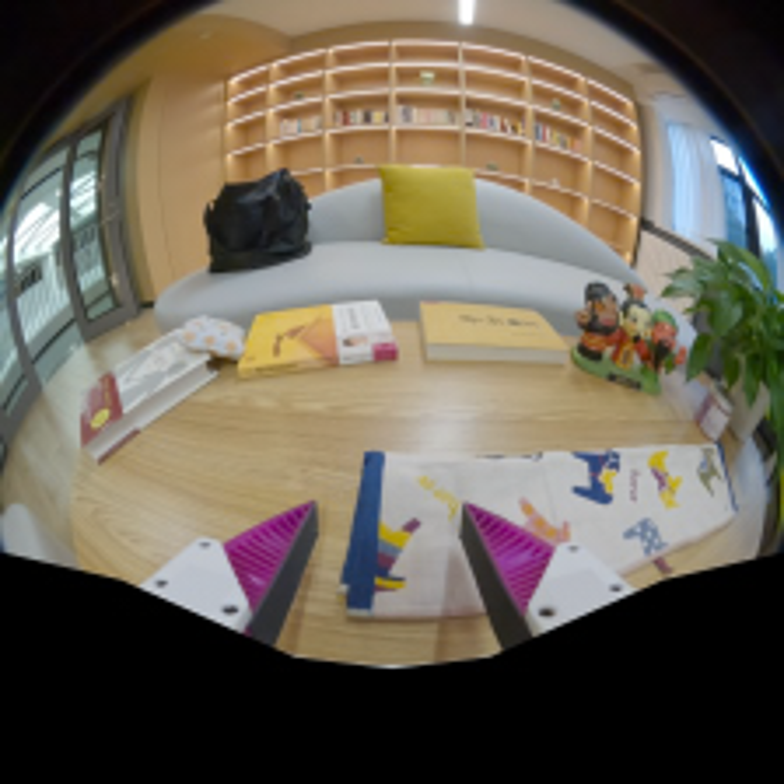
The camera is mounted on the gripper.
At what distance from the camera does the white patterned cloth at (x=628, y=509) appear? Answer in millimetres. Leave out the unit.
202
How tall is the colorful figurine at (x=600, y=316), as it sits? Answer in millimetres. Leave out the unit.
113
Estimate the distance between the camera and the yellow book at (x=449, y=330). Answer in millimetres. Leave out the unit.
398
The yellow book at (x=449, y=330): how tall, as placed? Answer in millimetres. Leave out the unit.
26
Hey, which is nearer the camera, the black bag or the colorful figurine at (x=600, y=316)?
colorful figurine
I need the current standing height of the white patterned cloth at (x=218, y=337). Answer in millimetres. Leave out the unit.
63
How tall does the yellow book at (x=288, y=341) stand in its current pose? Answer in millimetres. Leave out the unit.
19
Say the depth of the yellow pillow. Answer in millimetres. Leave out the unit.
1033
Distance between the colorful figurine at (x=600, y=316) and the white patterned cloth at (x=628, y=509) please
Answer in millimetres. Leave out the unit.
256
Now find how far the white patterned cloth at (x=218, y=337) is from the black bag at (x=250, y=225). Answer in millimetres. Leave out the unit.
651
